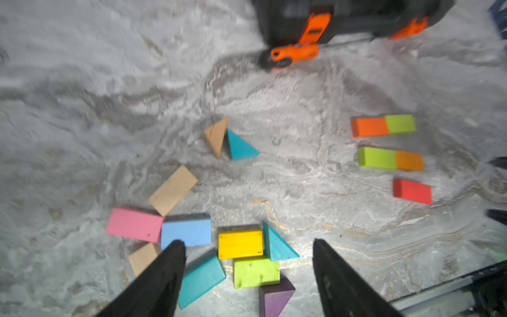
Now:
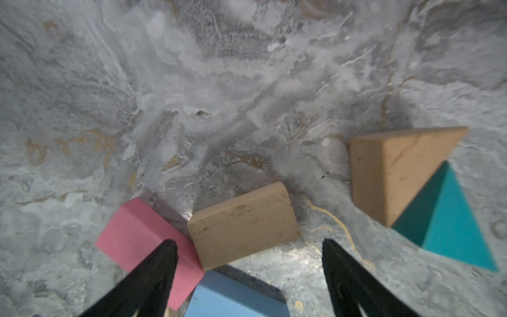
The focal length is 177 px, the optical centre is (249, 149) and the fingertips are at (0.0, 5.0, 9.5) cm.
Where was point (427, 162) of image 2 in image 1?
[221, 131]
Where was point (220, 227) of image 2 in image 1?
[163, 193]
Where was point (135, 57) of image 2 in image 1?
[98, 146]
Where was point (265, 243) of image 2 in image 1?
[184, 190]
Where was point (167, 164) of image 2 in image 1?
[130, 184]
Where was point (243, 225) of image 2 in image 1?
[172, 188]
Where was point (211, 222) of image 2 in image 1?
[158, 193]
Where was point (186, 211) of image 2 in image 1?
[147, 200]
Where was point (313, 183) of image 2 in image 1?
[199, 160]
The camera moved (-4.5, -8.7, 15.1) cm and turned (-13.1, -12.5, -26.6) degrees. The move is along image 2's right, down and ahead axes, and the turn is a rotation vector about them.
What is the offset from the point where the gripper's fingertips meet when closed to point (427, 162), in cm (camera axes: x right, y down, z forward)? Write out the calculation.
Same point in image 1: (221, 131)
Lens distortion: small
Corrected for the turn = (221, 131) rotated by (13.1, 12.5, 26.6) degrees = (279, 88)
Disparity in x = 279 - 427 = -148 px
Pixels from centre = 279 - 249 = 30 px
Depth = (focal length × move right - pixels from centre × move ahead) / disparity = (177 × (-4.5) - 30 × 15.1) / (-148) = (-796.5 - 453) / (-148) = -1249.5 / (-148) = 8.4 cm
Right of the camera = (x - centre x) × depth / focal length = (427 - 249) × 8.4 / 177 = 8.4 cm
Down from the camera = (y - centre y) × depth / focal length = (162 - 149) × 8.4 / 177 = 0.6 cm
Offset = (right, down, depth) - fingertips = (8.4, 0.6, 8.4) - (0.0, 5.0, 9.5) = (8.4, -4.4, -1.1) cm
If I closed now, would that point be between the fingertips? no
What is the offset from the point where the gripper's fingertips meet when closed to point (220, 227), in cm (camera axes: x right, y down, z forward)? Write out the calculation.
Same point in image 1: (163, 193)
Lens distortion: small
Corrected for the turn = (163, 193) rotated by (13.1, 12.5, 26.6) degrees = (206, 120)
Disparity in y = 120 - 227 = -107 px
Pixels from centre = 120 - 149 = -29 px
Depth = (focal length × move down - pixels from centre × move ahead) / disparity = (177 × (-8.7) - (-29) × 15.1) / (-107) = (-1539.9 - (-437.9)) / (-107) = -1102 / (-107) = 10.3 cm
Right of the camera ≈ -1.7 cm
Down from the camera ≈ 4.2 cm
Offset = (right, down, depth) - fingertips = (-1.7, 4.2, 10.3) - (0.0, 5.0, 9.5) = (-1.7, -0.8, 0.8) cm
If I closed now, would that point be between the fingertips? maybe
